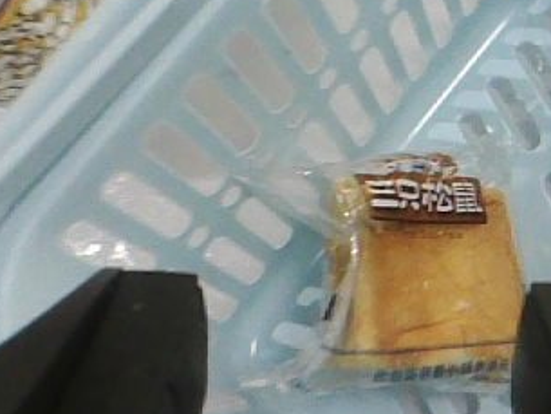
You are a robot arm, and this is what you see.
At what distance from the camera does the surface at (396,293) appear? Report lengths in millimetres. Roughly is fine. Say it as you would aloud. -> Three hundred eighteen millimetres.
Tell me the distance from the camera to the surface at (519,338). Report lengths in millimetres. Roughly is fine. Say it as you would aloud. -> One hundred fourteen millimetres.
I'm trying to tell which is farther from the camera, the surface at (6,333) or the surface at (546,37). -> The surface at (546,37).
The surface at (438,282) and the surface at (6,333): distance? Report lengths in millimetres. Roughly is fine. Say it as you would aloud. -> One hundred fifty millimetres.
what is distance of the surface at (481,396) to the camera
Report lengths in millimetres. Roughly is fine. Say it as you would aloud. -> Three hundred sixty-eight millimetres.
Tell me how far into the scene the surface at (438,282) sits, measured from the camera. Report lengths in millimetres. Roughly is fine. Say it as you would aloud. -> Three hundred twenty-two millimetres.
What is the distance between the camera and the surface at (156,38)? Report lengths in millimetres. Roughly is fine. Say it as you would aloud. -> Two hundred forty-nine millimetres.
